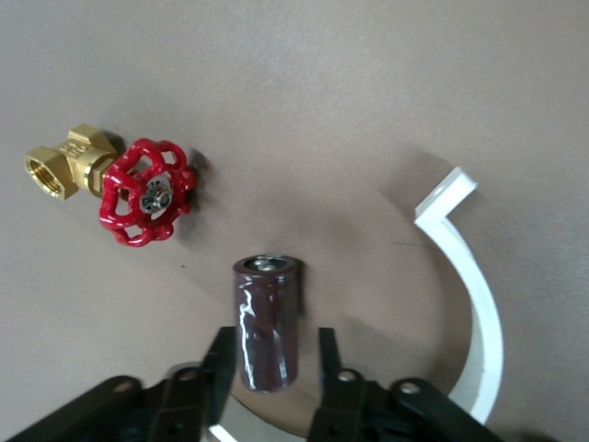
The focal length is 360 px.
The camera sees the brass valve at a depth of 14.8 centimetres.
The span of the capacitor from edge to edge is 3.0 centimetres.
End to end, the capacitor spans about 6.5 centimetres.
